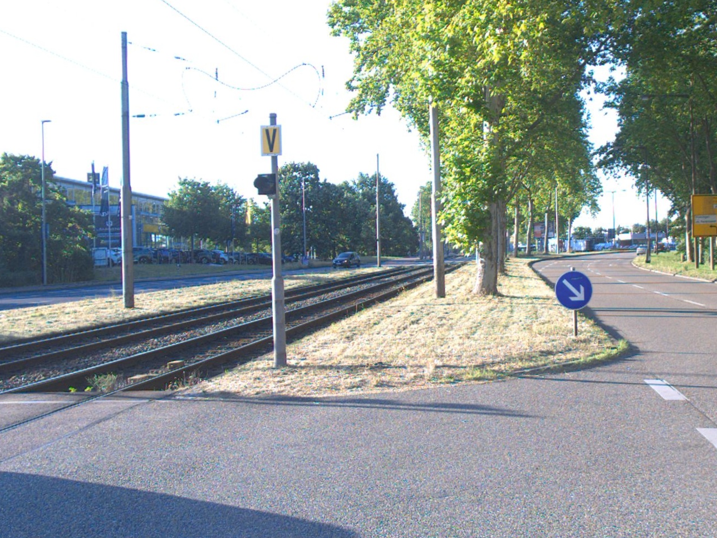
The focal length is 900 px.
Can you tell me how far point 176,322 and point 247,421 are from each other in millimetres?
16874

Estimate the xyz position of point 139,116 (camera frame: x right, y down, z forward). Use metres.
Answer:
(-6.70, -4.46, 28.15)

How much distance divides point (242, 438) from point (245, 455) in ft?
2.12

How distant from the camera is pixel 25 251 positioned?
197 feet

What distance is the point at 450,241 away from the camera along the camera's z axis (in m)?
24.5

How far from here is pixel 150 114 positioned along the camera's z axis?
2827 cm

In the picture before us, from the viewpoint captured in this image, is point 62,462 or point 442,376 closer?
point 62,462

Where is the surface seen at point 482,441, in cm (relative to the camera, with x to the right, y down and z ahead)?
(101, 133, 723)

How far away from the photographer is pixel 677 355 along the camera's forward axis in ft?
41.8

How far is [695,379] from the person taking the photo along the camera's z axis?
10381mm

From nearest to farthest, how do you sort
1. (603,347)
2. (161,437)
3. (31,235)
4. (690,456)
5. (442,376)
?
(690,456) → (161,437) → (442,376) → (603,347) → (31,235)

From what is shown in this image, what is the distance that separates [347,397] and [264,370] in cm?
233

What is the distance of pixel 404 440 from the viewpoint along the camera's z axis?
7325 millimetres

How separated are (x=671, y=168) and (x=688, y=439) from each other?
74678 millimetres

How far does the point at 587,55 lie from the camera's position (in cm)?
4279

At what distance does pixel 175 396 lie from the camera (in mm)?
10209

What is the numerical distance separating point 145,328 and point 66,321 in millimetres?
2126

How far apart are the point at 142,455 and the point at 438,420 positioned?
8.43ft

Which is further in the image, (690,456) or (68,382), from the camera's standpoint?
(68,382)

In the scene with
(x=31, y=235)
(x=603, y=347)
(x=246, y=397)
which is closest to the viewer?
(x=246, y=397)

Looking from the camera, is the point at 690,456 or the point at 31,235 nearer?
the point at 690,456

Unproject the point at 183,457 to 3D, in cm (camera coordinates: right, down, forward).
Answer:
(-133, 137, 706)

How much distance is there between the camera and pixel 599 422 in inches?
310
